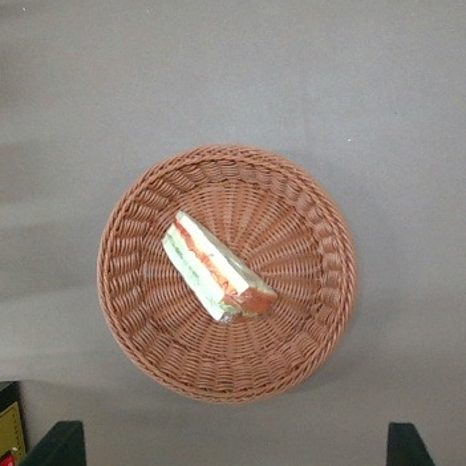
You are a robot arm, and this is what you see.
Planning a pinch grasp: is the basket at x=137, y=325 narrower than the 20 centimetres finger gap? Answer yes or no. No.
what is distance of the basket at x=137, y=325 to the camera 61.2 centimetres.
